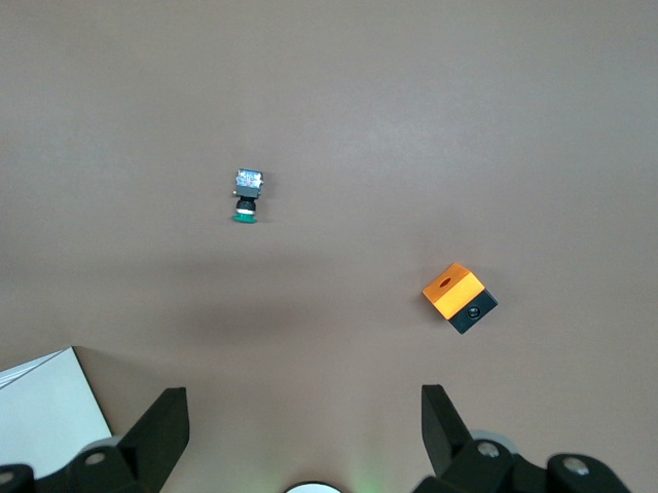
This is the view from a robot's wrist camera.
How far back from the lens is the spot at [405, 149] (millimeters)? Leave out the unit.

615

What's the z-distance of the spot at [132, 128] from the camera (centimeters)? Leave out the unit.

61.0

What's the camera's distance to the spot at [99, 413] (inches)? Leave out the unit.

26.3

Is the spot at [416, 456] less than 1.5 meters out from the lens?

Yes.

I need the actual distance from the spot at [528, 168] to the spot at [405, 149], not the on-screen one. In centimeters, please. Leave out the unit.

19.7

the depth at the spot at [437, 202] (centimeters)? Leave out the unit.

62.7

